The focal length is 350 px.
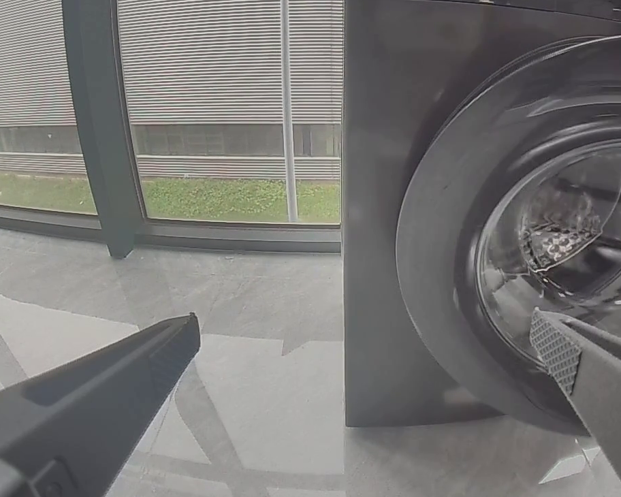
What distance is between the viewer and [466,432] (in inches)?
24.76

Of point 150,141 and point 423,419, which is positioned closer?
point 423,419

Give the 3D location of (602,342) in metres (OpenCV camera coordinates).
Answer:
(0.068, 0.028, 0.070)

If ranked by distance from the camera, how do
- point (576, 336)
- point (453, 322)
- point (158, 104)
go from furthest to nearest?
point (158, 104) → point (453, 322) → point (576, 336)

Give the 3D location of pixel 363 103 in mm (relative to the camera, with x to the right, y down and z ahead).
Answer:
(50, -138, 317)

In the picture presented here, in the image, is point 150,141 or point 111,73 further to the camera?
point 150,141

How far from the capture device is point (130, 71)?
3.070 feet

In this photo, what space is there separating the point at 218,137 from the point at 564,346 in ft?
3.58

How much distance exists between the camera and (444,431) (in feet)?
2.09

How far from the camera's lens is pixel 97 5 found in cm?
75.9

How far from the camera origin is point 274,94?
943 millimetres

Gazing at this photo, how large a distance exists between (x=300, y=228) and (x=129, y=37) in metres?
0.81

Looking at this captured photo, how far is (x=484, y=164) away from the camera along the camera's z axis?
1.027 ft

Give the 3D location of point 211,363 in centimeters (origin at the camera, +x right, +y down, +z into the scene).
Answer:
(-22.2, 26.4, 81.3)

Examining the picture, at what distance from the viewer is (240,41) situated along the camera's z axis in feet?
2.82

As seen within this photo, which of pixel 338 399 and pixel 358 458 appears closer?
pixel 358 458

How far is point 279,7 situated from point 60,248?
1.12 meters

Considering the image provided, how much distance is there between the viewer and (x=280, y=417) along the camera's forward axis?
699mm

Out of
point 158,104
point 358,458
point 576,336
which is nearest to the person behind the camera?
point 576,336

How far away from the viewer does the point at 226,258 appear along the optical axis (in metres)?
1.14

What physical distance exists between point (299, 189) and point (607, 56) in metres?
0.95

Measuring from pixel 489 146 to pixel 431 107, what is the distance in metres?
0.07

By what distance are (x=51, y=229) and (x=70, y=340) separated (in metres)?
0.63
